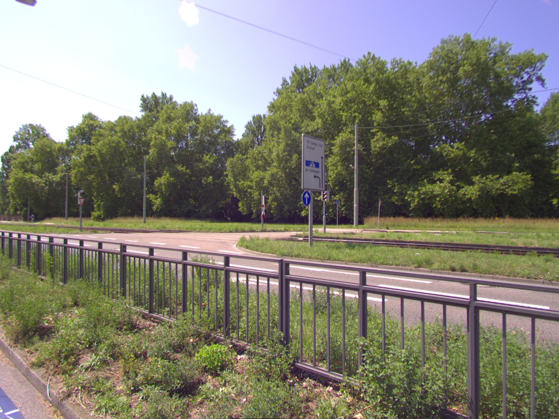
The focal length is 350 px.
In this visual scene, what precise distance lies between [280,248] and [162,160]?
54838 millimetres

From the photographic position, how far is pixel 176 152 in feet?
220

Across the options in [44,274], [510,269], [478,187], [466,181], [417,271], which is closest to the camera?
[44,274]

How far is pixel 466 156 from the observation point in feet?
131

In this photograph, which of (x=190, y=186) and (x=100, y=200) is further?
(x=190, y=186)

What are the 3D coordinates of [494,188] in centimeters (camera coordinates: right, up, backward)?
(2231, 212, -3768)

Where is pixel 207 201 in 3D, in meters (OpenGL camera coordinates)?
(-13.28, 1.48, -63.26)

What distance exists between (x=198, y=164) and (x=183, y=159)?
40.0 ft

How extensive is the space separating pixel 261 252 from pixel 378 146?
2994 cm

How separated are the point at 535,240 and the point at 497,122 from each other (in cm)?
3156

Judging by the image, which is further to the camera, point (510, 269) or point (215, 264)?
point (215, 264)

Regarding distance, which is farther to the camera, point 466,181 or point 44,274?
point 466,181

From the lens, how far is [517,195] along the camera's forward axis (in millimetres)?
38363

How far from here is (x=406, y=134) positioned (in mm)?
48220

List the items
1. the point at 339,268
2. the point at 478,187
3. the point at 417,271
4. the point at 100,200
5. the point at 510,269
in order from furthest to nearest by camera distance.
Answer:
the point at 100,200 > the point at 478,187 > the point at 339,268 > the point at 417,271 > the point at 510,269

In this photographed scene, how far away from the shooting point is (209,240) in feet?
70.8

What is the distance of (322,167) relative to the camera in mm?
14577

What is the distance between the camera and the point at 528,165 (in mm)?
41176

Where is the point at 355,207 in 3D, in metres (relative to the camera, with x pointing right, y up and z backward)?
(9.22, 0.21, -43.45)

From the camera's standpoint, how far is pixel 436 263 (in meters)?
10.3

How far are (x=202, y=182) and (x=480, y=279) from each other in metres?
56.0

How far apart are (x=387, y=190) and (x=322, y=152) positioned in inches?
1170

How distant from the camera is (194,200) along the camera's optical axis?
66314 millimetres
